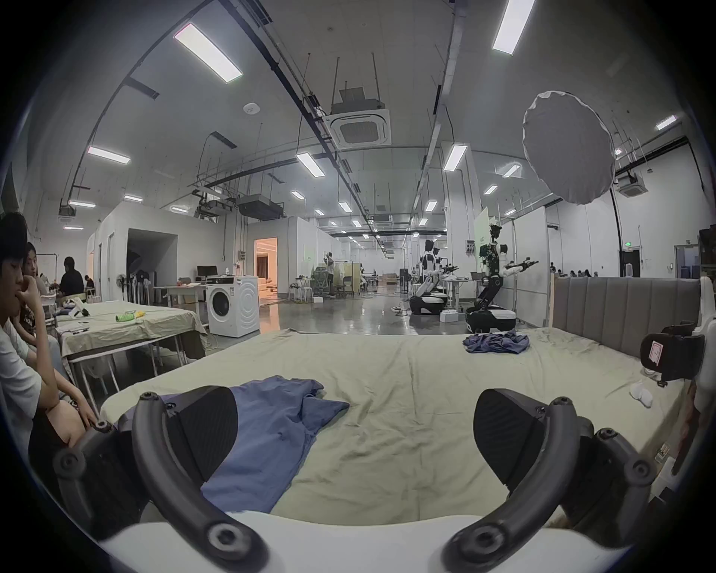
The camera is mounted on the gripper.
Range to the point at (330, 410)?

It's 0.46 m away.

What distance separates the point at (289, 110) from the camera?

I'd estimate 4.11 m.

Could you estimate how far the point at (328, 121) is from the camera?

2.70 m or so.

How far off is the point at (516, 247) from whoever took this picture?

Somewhere near 3.00 m.

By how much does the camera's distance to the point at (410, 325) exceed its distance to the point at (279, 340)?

The point at (410, 325) sits 2.38 m further back.

